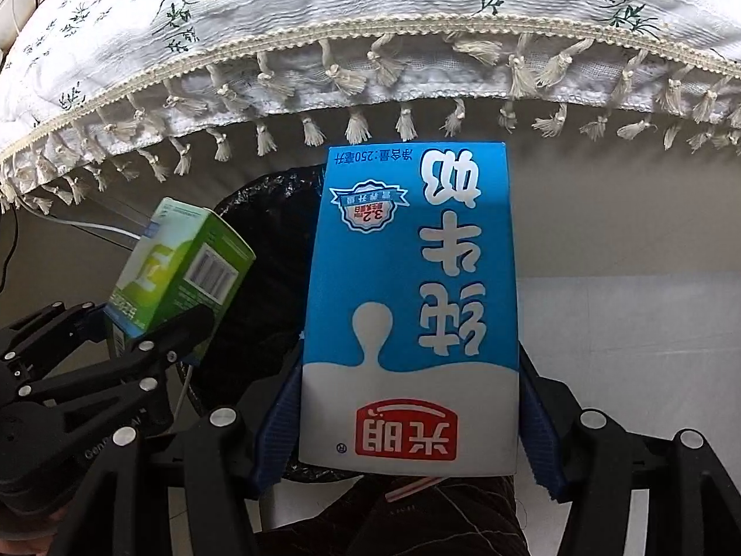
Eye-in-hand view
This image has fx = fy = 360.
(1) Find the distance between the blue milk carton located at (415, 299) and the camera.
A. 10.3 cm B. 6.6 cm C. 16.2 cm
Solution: A
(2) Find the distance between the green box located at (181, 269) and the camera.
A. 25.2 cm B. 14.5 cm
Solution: B
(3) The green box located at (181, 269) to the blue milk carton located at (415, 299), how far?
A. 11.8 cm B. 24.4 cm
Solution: A
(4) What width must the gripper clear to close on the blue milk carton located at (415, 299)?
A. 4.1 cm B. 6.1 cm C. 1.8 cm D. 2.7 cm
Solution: B
